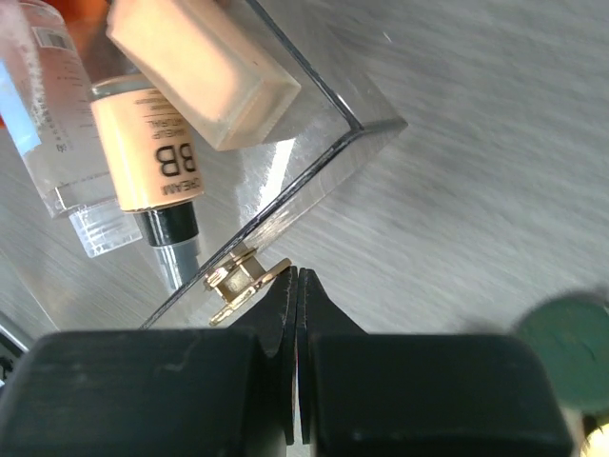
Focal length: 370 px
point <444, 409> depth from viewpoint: 30 millimeters.
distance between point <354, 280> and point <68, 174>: 171 millimeters.
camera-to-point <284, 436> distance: 77 millimeters.
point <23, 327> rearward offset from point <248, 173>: 205 millimeters.
